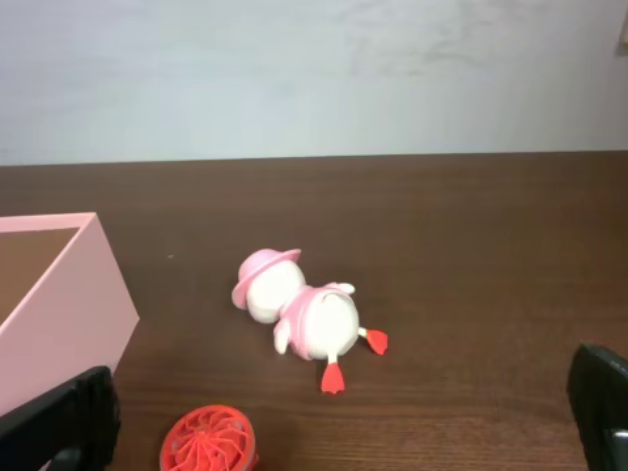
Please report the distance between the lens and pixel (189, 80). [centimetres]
Around 57.4cm
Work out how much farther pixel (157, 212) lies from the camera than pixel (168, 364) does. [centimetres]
Around 19.7cm
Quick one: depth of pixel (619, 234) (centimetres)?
Around 41.8cm
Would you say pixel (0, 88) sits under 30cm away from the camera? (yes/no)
No
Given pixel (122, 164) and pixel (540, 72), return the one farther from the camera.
Pixel (122, 164)
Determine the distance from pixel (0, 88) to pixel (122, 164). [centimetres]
Around 18.5cm
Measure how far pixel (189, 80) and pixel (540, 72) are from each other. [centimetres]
Around 46.2cm
